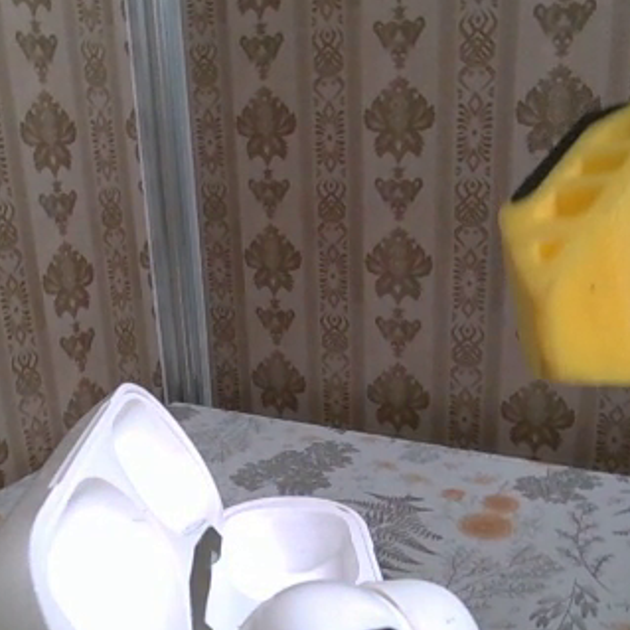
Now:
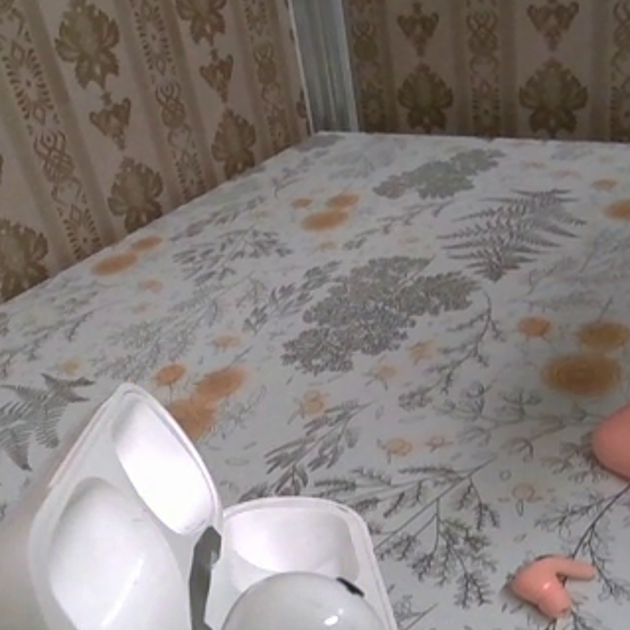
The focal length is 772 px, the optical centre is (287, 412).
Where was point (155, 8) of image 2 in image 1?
[21, 283]
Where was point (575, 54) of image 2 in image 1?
[418, 362]
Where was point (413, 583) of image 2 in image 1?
out of view
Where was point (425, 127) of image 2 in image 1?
[278, 407]
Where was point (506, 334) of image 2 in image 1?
out of view
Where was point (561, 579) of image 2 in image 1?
out of view
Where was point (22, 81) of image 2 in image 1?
out of view
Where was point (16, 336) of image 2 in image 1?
out of view
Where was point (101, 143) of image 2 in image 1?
out of view
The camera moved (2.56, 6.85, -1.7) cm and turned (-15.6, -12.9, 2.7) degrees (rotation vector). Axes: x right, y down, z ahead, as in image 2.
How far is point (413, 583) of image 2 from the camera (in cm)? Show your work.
Same point in image 1: out of view, so can't triangulate
Depth ≈ 30.8 cm
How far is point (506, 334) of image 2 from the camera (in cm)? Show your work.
Same point in image 1: out of view, so can't triangulate
Depth ≈ 44.6 cm
